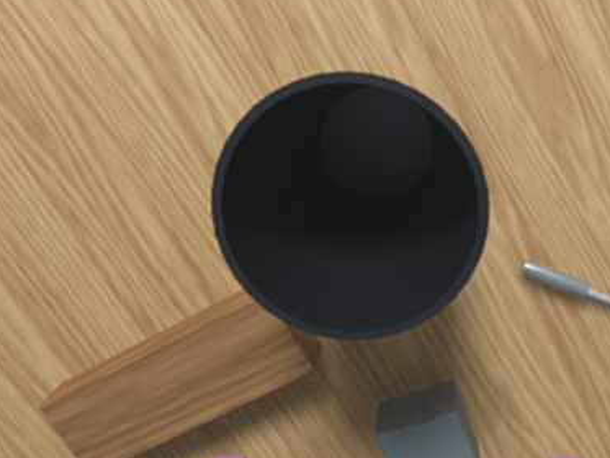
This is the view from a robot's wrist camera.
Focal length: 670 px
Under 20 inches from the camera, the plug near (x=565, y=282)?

Yep

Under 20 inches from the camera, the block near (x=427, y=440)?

Yep

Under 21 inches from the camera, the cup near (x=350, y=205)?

Yep

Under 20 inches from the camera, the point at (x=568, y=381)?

Yep

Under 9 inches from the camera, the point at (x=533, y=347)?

Nope

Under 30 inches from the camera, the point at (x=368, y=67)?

Yep

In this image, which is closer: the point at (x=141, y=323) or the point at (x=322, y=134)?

point at (x=322, y=134)

